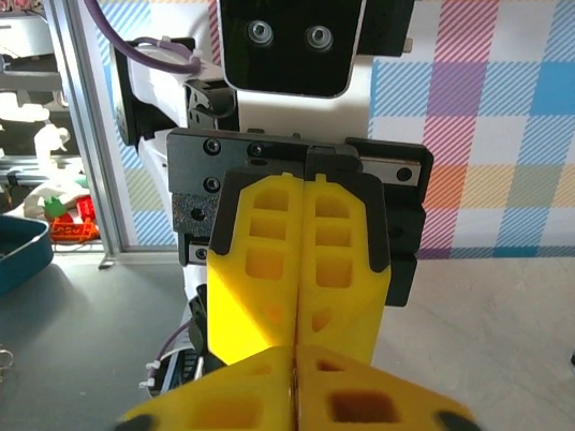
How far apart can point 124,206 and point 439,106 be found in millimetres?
580

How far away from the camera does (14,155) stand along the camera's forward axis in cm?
120.3

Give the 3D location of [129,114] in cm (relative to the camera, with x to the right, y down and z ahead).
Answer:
(-17.7, -11.4, 47.0)

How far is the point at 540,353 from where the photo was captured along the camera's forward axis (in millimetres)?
567

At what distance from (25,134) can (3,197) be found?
7.27 inches

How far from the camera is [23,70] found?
801mm

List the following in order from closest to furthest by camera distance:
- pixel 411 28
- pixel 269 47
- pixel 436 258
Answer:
pixel 269 47, pixel 411 28, pixel 436 258

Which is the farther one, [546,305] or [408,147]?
[546,305]

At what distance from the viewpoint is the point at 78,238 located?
845 millimetres

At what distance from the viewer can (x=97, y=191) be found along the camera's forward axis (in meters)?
0.743

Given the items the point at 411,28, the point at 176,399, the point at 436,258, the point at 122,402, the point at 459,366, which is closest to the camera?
the point at 176,399

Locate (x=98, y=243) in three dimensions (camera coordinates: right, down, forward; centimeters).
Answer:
(-37.5, 5.6, 83.3)

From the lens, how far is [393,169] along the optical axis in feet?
0.553

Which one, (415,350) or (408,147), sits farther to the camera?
(415,350)

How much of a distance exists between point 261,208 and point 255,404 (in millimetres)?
69

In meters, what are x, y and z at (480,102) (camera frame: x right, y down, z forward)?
(0.319, -0.187, 0.692)

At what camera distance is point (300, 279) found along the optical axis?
11.0 centimetres

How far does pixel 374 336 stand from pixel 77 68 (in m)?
0.684

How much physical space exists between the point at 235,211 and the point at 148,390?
47.8 cm

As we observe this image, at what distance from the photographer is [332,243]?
0.406 ft

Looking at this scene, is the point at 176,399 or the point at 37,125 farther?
the point at 37,125

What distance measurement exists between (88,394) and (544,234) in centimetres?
82.6

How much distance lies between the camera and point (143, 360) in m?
0.563
